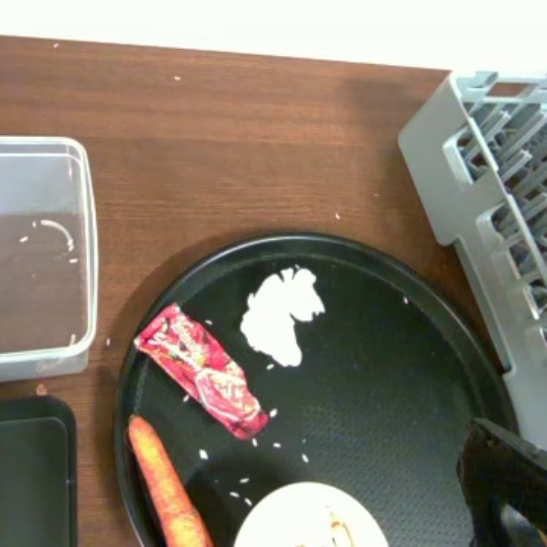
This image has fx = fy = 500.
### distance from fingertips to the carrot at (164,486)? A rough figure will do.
It's 31 centimeters.

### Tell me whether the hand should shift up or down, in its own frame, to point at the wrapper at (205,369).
Shift down.

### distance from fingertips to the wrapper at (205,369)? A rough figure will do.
It's 33 centimeters.

